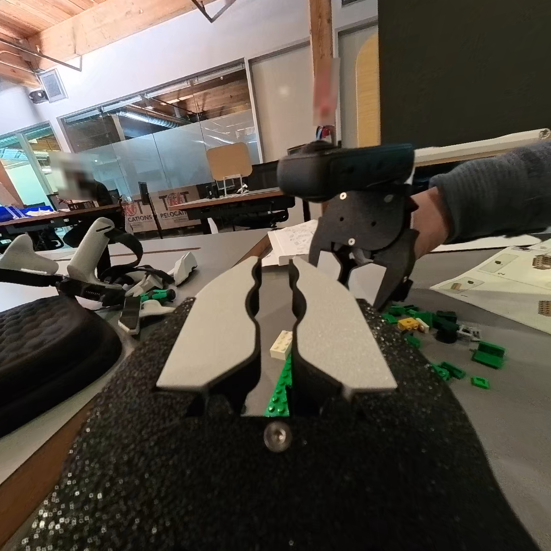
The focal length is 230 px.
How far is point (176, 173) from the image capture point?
4.21 m

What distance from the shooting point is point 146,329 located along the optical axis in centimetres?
25.8

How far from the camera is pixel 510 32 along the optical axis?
0.36 meters

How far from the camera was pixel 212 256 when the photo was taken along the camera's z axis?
0.49m

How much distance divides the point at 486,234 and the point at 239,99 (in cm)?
426.7

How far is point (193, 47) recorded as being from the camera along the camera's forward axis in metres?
3.30

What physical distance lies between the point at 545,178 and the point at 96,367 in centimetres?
40.0

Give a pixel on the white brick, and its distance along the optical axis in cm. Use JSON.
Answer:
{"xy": [280, 344], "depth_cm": 23.2}

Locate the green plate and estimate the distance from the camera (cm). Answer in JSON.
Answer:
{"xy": [281, 393], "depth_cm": 18.8}

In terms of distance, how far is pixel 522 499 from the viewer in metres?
0.12

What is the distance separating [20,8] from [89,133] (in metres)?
1.51

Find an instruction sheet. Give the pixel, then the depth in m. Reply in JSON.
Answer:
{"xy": [504, 276], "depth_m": 0.301}

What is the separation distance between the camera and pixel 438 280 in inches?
12.72

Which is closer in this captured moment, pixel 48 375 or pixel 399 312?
pixel 48 375

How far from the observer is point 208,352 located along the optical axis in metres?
0.07

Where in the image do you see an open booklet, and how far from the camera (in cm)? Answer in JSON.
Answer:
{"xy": [291, 242], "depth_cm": 47.2}

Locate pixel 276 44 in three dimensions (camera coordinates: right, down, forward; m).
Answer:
(0.013, -3.084, 3.088)

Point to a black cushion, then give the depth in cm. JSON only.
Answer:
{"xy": [45, 351], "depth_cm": 17.7}

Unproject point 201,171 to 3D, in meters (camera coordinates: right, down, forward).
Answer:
(-1.311, -1.838, 4.084)

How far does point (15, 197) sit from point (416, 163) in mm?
5361
